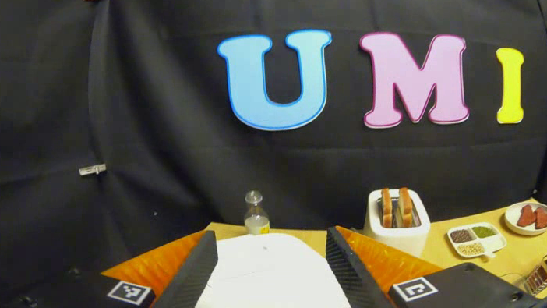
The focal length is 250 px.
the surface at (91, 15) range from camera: 0.596m.
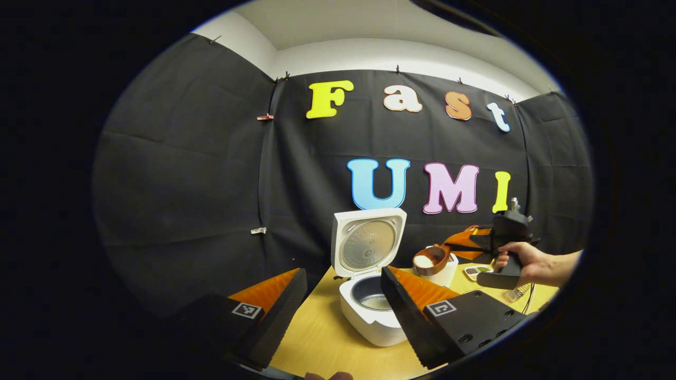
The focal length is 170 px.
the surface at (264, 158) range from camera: 0.887m.
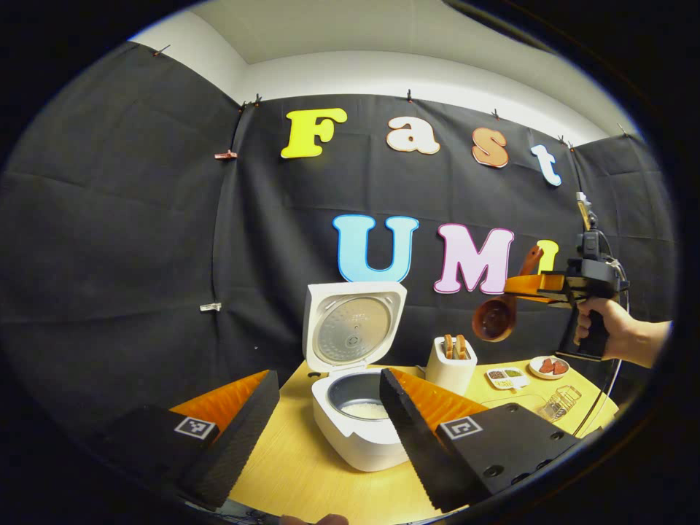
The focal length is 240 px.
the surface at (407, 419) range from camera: 0.082m.
